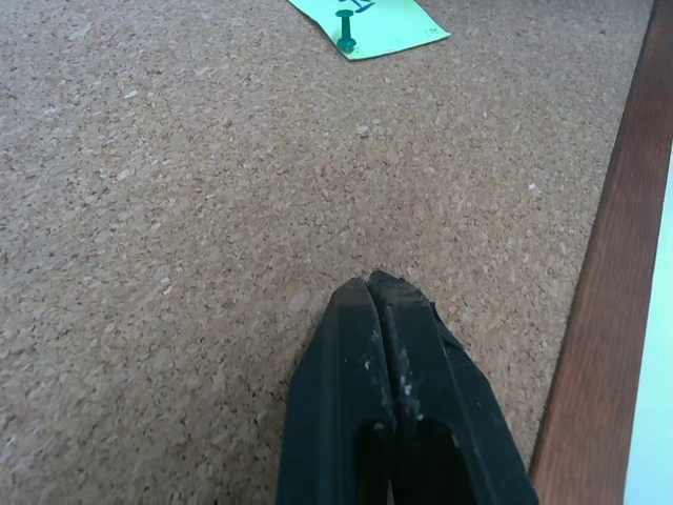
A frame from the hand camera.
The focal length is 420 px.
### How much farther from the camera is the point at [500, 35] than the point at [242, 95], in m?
0.039 metres

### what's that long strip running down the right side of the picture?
it's a reddish-brown wooden frame edge.

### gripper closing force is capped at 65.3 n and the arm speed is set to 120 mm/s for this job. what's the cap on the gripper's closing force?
the closing force is capped at 65.3 n.

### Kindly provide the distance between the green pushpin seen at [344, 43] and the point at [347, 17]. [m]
0.009 metres

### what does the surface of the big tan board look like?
it has a speckled cork texture with lots of little light and dark flecks.

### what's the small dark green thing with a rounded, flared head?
it's a pushpin.

